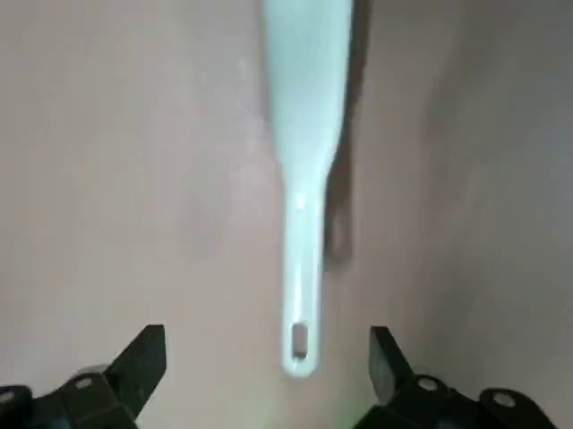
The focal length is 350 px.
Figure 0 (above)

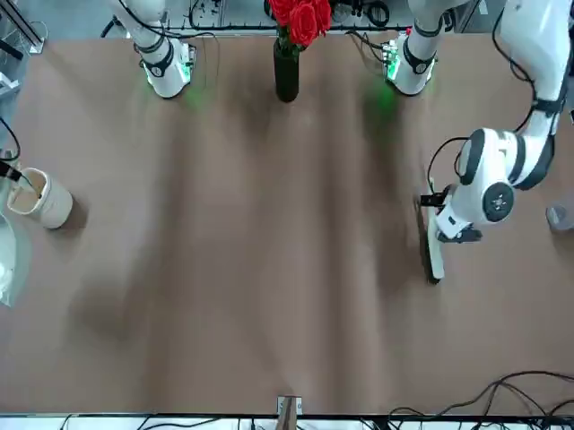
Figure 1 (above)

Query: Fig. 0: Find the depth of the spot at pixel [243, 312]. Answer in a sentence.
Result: The distance from the camera to the spot at pixel [243, 312] is 32.9 cm.
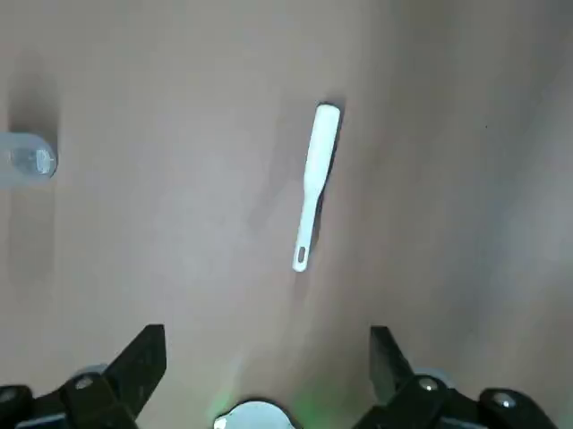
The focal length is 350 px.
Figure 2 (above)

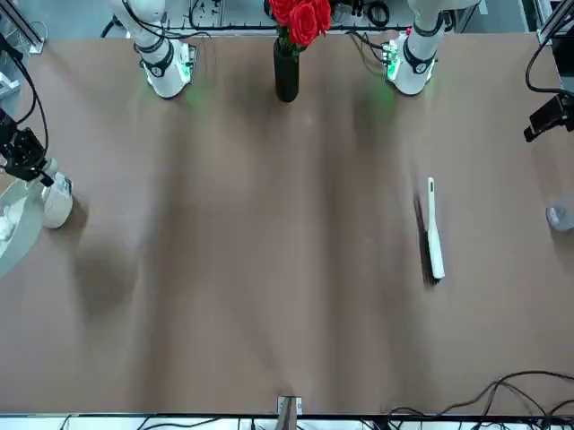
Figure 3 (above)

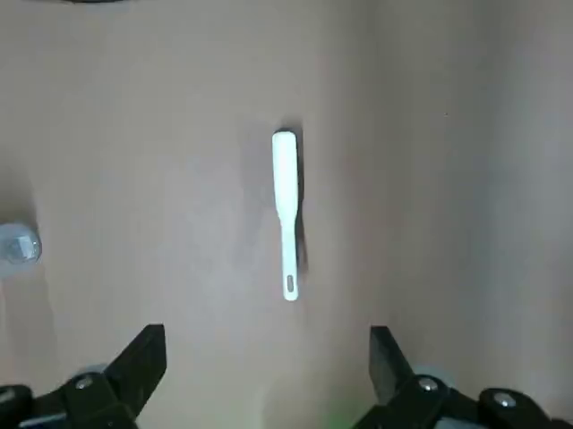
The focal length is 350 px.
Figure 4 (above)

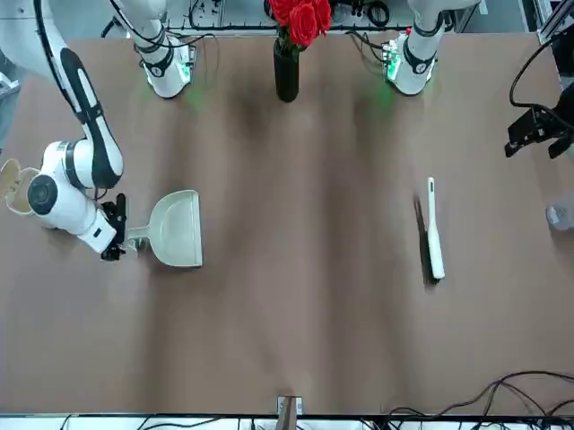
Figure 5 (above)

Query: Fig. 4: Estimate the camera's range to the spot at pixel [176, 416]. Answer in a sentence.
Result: The z-distance from the camera to the spot at pixel [176, 416] is 70.5 cm.
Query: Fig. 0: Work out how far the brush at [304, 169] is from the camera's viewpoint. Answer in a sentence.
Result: The distance from the camera to the brush at [304, 169] is 19.5 cm.
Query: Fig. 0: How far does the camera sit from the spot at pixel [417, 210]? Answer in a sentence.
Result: The estimated depth of the spot at pixel [417, 210] from the camera is 25.1 cm.
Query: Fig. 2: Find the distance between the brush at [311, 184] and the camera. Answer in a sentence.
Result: The range from the camera to the brush at [311, 184] is 58.4 cm.
